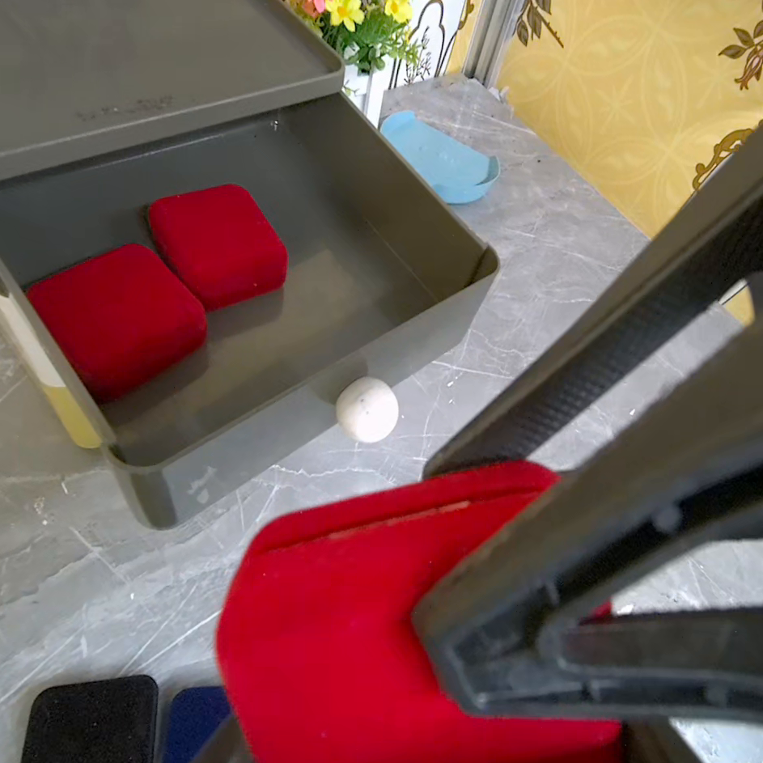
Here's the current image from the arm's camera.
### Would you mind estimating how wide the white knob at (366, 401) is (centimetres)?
2.7 centimetres wide.

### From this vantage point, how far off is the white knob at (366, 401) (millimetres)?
That's 241 millimetres.

